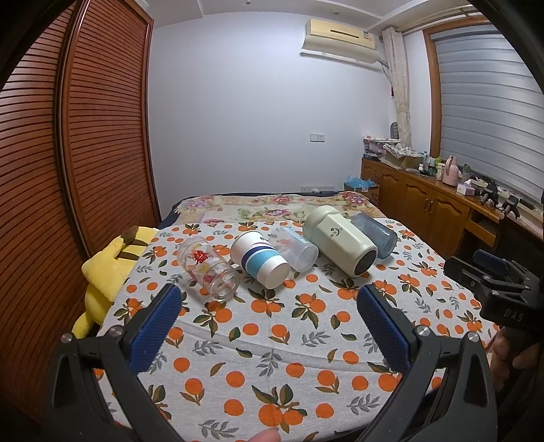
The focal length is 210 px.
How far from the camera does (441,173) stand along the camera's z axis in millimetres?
1289

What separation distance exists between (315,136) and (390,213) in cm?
113.2

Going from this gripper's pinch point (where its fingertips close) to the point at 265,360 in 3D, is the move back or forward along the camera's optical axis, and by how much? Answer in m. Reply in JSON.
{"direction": "forward", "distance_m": 0.074}

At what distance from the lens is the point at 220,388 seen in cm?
16.8

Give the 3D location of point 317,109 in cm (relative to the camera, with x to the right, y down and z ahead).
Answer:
(49.8, -125.7, 196.0)

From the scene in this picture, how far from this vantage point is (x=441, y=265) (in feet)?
1.15

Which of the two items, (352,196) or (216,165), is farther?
(216,165)

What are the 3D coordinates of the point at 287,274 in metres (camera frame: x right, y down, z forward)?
(0.026, 0.075, 0.322)

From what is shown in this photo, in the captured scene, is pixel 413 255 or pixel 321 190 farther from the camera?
pixel 321 190

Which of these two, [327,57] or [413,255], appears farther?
[327,57]

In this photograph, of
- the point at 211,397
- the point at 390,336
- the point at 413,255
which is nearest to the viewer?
the point at 390,336

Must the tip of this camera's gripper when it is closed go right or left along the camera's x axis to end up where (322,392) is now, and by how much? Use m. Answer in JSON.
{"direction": "right", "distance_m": 0.055}

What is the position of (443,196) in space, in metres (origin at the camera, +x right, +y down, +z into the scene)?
(1.252, -0.216, 1.115)

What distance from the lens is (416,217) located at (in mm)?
1430

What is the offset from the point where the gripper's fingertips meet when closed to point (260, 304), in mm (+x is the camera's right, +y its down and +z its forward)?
(-14, 79, 158)

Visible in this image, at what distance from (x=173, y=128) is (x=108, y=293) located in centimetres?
199.0

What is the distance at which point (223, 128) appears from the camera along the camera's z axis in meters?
1.94

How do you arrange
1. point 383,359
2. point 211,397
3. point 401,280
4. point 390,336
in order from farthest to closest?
point 401,280
point 383,359
point 211,397
point 390,336

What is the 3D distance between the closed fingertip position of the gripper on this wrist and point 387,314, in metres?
0.07

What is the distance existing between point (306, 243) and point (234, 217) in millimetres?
895

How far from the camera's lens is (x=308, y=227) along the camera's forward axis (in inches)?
15.36

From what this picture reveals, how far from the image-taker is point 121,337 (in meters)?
0.06

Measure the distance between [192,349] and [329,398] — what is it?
0.553 feet

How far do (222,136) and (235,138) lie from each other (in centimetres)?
13.3

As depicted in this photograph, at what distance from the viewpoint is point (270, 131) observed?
202.0 cm

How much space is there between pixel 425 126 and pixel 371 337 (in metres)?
2.27

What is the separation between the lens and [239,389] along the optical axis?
0.17 m
